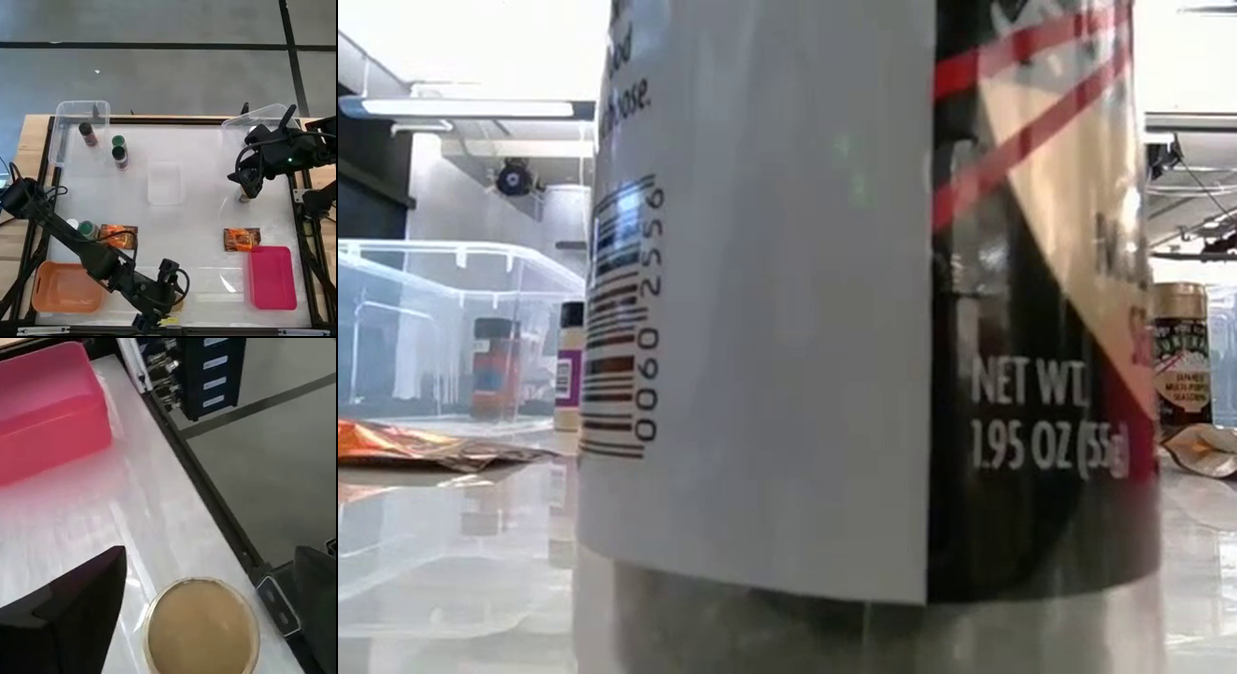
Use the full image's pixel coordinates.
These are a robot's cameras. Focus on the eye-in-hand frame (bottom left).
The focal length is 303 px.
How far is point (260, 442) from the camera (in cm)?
138.8
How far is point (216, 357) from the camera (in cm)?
52.6
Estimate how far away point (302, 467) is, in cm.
130.8
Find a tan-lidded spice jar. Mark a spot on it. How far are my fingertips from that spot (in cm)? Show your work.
Where the fingertips would meet: pixel (213, 561), depth ≈ 11.0 cm
Tan-lidded spice jar: pixel (201, 627), depth ≈ 15.4 cm
Forward = object depth - fingertip depth = 15.4 - 11.0 = 4.4 cm
Right of the fingertips ≈ -0.2 cm
Down from the fingertips ≈ 4.2 cm
Straight-line distance = √(forward² + right² + down²) = √(4.4² + (-0.2)² + 4.2²) = 6.1 cm
